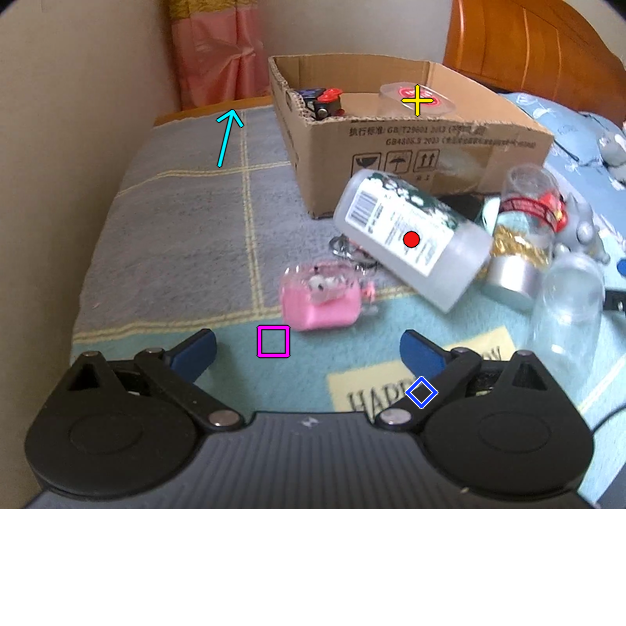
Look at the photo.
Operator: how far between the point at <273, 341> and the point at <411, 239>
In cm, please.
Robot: 9 cm
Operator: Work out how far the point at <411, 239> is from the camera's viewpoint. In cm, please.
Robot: 14 cm
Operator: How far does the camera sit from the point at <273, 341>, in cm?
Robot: 15 cm
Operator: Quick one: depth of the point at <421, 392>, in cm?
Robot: 7 cm
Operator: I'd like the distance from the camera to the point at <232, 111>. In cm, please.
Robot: 34 cm
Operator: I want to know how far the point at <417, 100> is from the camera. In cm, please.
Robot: 24 cm
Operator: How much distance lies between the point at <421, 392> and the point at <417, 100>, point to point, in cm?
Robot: 27 cm
